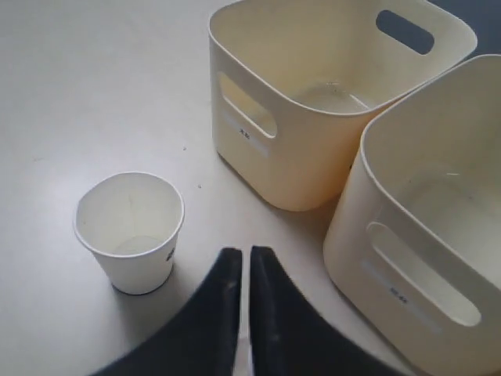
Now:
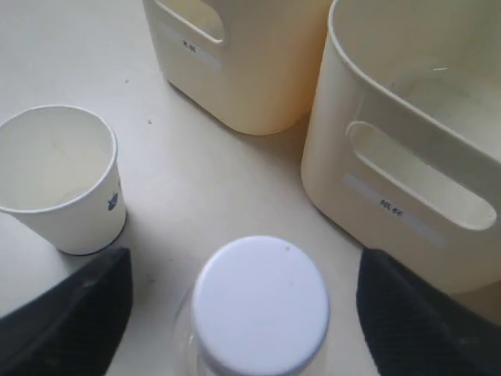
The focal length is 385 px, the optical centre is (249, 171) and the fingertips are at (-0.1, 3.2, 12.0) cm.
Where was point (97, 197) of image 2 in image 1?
[163, 250]
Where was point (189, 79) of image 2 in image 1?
[238, 156]
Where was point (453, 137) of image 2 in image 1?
[447, 249]
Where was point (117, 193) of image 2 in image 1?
[174, 248]
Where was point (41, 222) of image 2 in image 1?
[117, 265]
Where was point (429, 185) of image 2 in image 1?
[429, 281]
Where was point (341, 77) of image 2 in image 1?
[366, 187]
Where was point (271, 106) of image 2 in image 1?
[304, 190]
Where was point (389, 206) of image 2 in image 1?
[397, 293]
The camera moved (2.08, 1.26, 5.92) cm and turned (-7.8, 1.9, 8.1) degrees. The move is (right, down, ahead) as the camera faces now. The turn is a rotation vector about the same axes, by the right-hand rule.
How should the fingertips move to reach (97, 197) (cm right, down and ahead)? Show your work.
In image 1: (163, 250)
Lens distortion: small
Corrected for the turn = (163, 250) rotated by (7.8, -1.9, -8.1) degrees = (160, 209)
Parallax in x = 160 - 97 = 63 px
Pixels from centre = 160 - 249 = -89 px
Depth = (focal length * move right - pixels from centre * move ahead) / parallax = (385 * 2.08 - (-89) * 5.92) / 63 = (800.8 - (-526.88)) / 63 = 1327.68 / 63 = 21.1 cm
Right of the camera = (x - centre x) * depth / focal length = (97 - 249) * 21.1 / 385 = -8.3 cm
Down from the camera = (y - centre y) * depth / focal length = (197 - 171) * 21.1 / 385 = 1.4 cm
From the fingertips = (right, down, depth) - fingertips = (-8.3, 1.4, 21.1) - (-0.1, 3.2, 12.0) = (-8.2, -1.8, 9.1) cm
Between the fingers? no
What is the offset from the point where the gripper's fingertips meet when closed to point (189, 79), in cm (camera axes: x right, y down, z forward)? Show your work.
In image 1: (238, 156)
Lens distortion: small
Corrected for the turn = (238, 156) rotated by (7.8, -1.9, -8.1) degrees = (219, 106)
Parallax in x = 219 - 189 = 30 px
Pixels from centre = 219 - 249 = -30 px
Depth = (focal length * move right - pixels from centre * move ahead) / parallax = (385 * 2.08 - (-30) * 5.92) / 30 = (800.8 - (-177.6)) / 30 = 978.4 / 30 = 32.6 cm
Right of the camera = (x - centre x) * depth / focal length = (189 - 249) * 32.6 / 385 = -5.1 cm
Down from the camera = (y - centre y) * depth / focal length = (79 - 171) * 32.6 / 385 = -7.8 cm
From the fingertips = (right, down, depth) - fingertips = (-5.1, -7.8, 32.6) - (-0.1, 3.2, 12.0) = (-5.0, -11.0, 20.6) cm
Between the fingers? no
